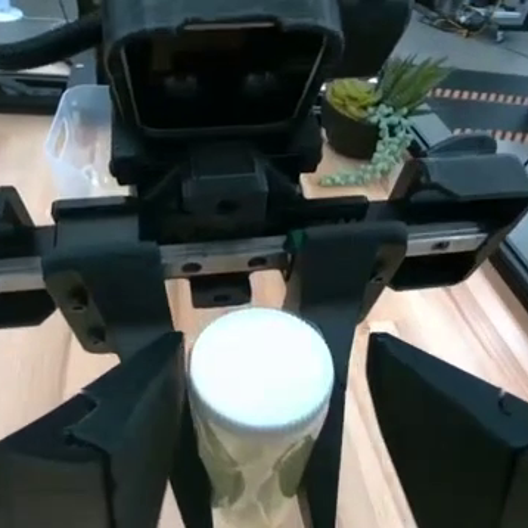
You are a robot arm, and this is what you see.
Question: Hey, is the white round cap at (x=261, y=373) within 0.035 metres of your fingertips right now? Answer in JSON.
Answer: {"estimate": true}

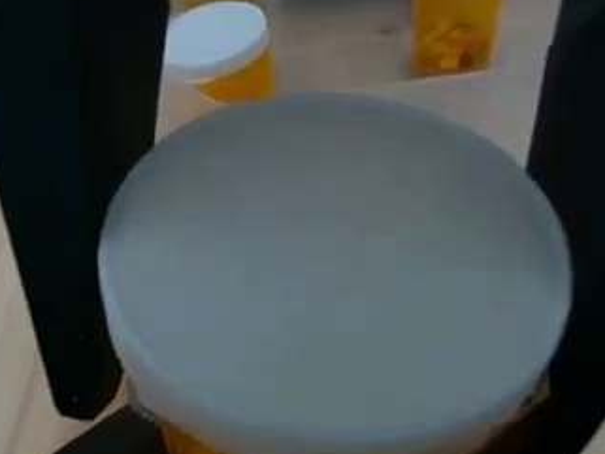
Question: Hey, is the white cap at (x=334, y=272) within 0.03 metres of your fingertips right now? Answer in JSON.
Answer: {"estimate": false}

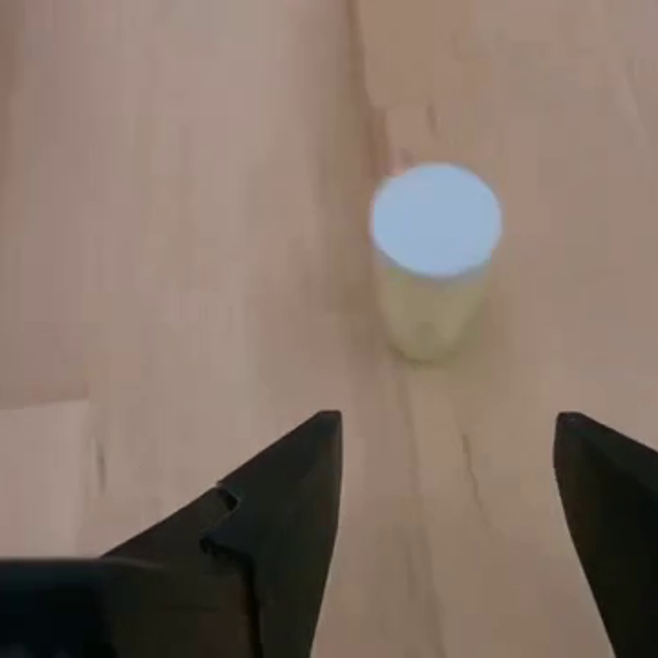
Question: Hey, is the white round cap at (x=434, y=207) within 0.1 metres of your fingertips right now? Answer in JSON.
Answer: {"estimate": true}

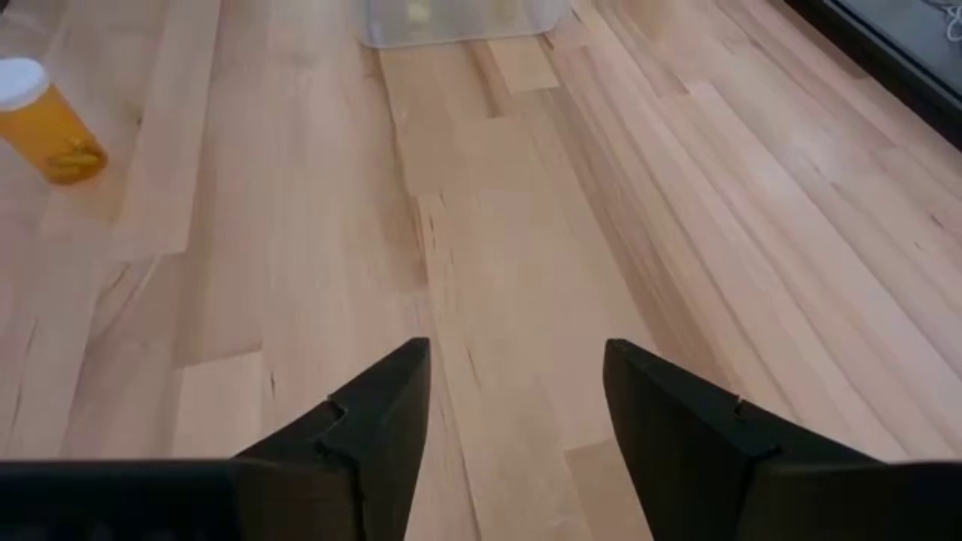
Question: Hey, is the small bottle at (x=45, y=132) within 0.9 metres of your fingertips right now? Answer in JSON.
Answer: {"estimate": true}

